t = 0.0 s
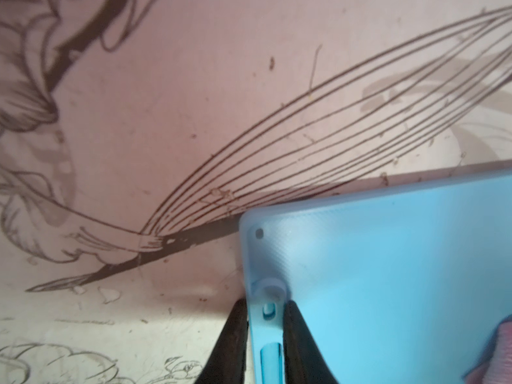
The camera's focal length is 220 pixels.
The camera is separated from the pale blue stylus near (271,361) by 102 mm.
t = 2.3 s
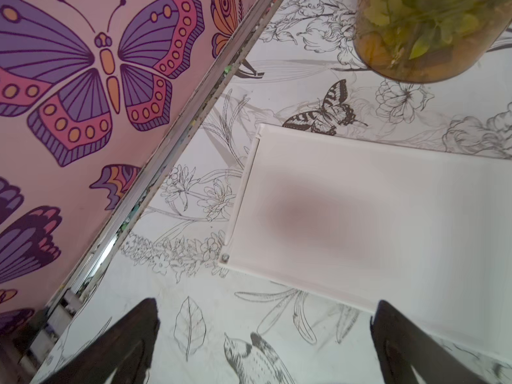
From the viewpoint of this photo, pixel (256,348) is 200 mm away.
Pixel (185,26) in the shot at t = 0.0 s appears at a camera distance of 51 mm.
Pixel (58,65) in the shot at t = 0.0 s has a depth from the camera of 51 mm.
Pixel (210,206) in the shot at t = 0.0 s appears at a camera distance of 70 mm.
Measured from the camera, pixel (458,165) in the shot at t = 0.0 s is 80 mm away.
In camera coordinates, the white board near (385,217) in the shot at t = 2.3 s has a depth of 206 mm.
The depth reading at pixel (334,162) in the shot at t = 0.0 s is 70 mm.
